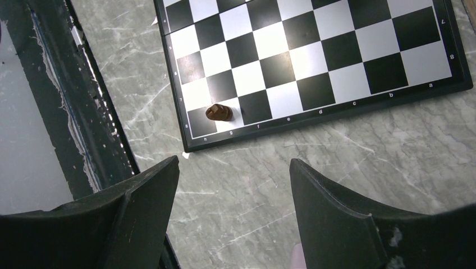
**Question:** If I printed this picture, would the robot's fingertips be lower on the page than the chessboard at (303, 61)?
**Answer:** Yes

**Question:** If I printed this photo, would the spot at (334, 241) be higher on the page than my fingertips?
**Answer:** No

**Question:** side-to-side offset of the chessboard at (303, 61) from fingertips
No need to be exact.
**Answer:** Right: 7 centimeters

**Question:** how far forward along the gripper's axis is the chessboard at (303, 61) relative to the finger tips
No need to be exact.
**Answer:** 13 centimeters

